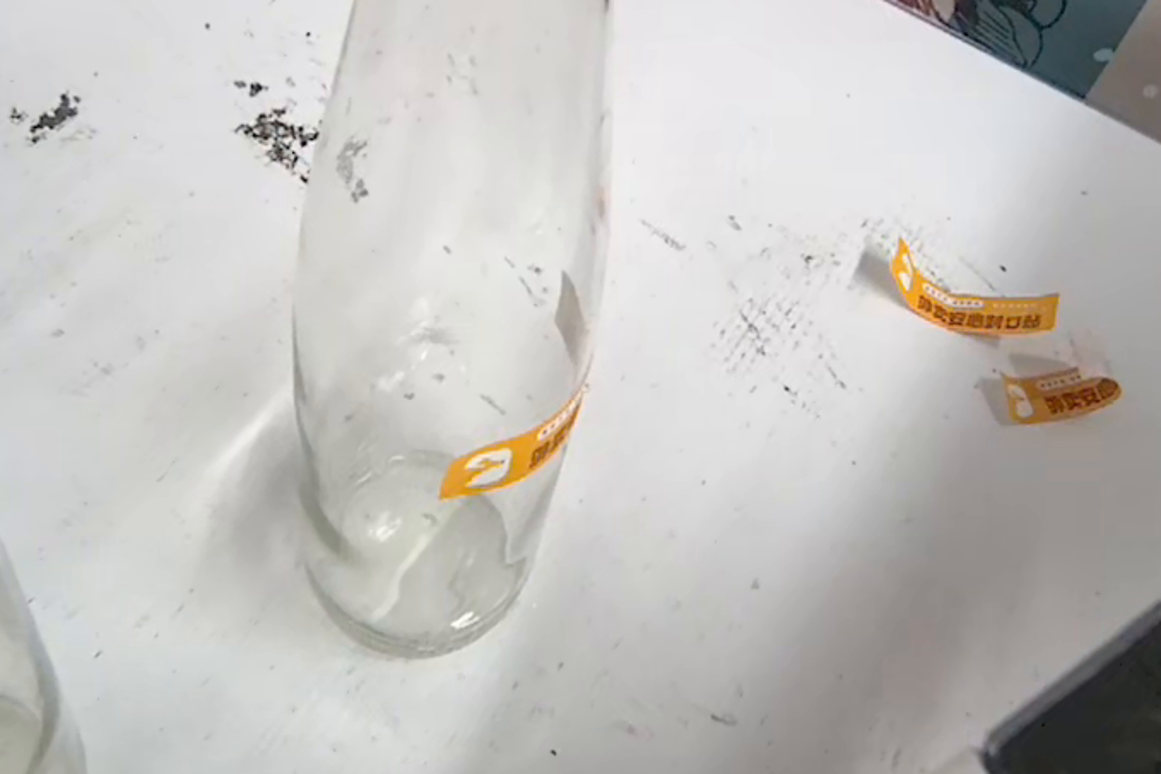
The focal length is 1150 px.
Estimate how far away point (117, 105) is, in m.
0.480
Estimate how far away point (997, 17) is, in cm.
65.6
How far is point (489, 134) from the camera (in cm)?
21.7
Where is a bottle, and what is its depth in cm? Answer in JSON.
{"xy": [457, 205], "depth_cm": 22.6}
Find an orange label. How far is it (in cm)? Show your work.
Pixel: (491, 469)
Endpoints: (442, 496), (574, 421)
Apparent size = sqrt((574 - 442)**2 + (496 - 421)**2) = 152 px
Real size ~ 3.7 cm
Depth = focal length * real size / apparent size = 1150 * 3.7 / 152 = 28.0 cm
